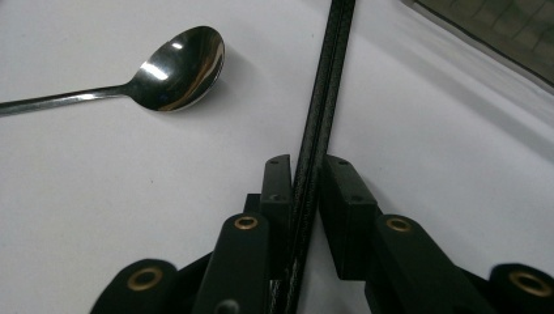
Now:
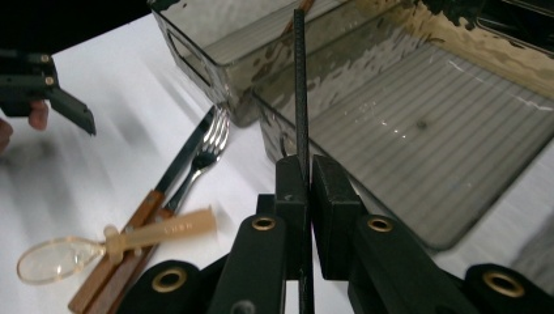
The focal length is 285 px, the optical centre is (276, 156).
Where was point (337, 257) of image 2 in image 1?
on the gripper
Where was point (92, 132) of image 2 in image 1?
out of view
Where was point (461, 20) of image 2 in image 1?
out of view
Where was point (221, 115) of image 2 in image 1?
out of view
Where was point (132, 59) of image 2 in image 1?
out of view
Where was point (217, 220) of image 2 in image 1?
out of view
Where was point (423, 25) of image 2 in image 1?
out of view
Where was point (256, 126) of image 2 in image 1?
out of view
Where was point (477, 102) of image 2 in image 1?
out of view
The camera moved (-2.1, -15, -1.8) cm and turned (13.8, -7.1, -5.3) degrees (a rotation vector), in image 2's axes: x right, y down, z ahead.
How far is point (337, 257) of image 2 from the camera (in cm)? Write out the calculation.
Same point in image 1: it moves with the camera, so can't triangulate
Estimated depth: about 7.5 cm
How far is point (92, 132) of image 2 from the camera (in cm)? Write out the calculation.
Same point in image 1: out of view, so can't triangulate
Estimated depth: about 23.7 cm
